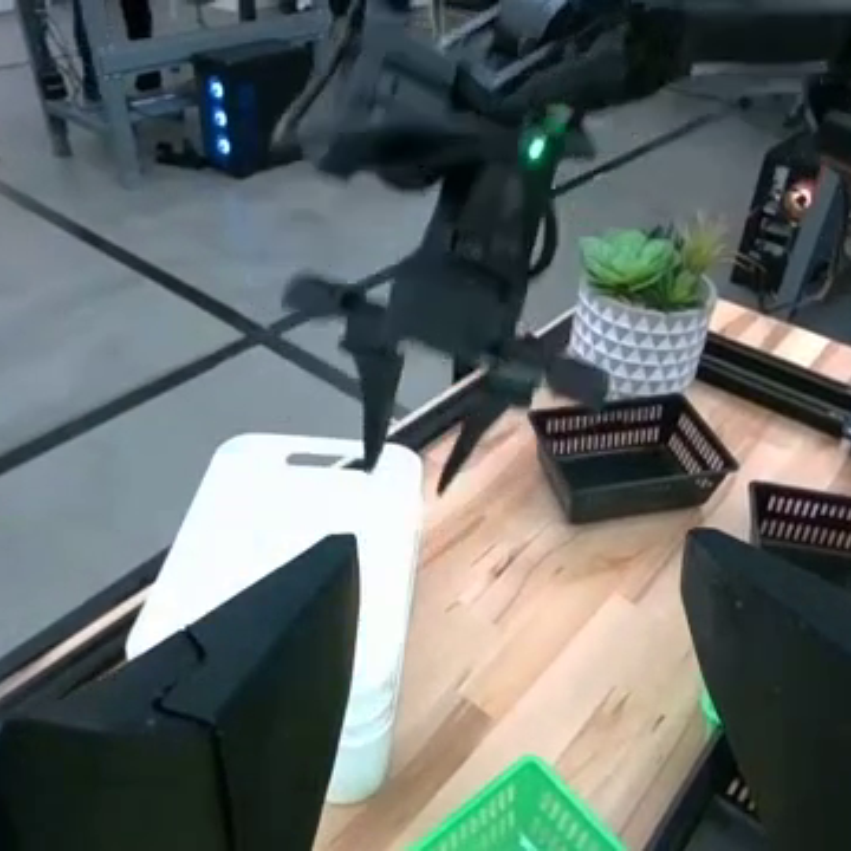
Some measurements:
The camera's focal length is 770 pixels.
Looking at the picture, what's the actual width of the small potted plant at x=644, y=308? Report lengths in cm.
The physical width of the small potted plant at x=644, y=308 comes out to 12.6cm.
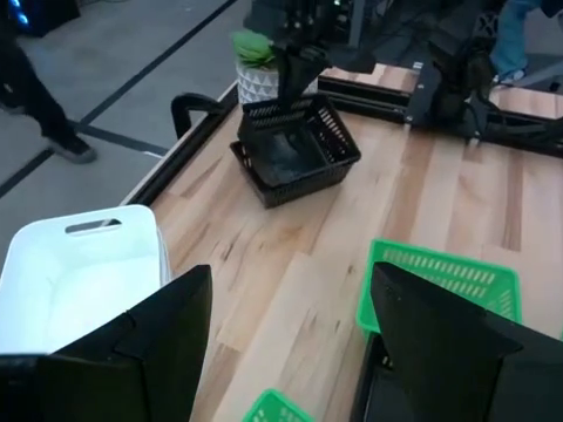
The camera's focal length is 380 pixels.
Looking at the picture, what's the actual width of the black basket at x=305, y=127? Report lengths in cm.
The physical width of the black basket at x=305, y=127 comes out to 15.8cm.
